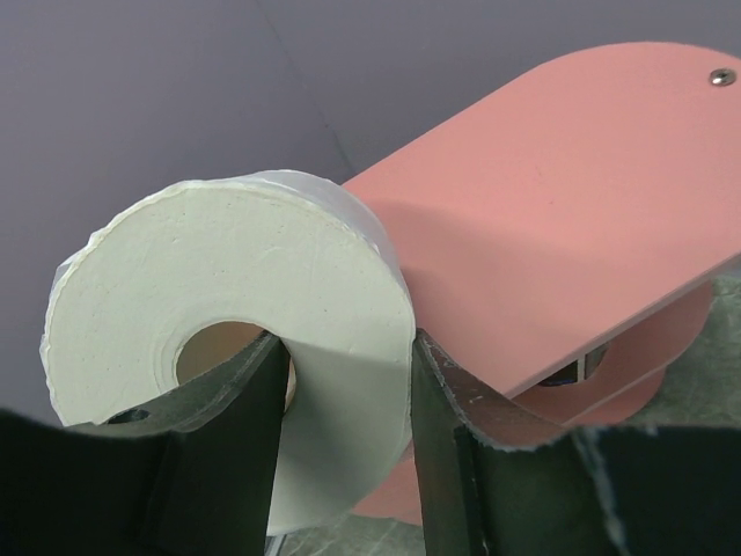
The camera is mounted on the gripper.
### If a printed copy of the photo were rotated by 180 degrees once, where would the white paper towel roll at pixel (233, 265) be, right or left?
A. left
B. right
B

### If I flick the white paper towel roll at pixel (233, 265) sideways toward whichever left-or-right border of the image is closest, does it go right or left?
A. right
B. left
B

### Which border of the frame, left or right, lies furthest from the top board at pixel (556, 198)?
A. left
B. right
A

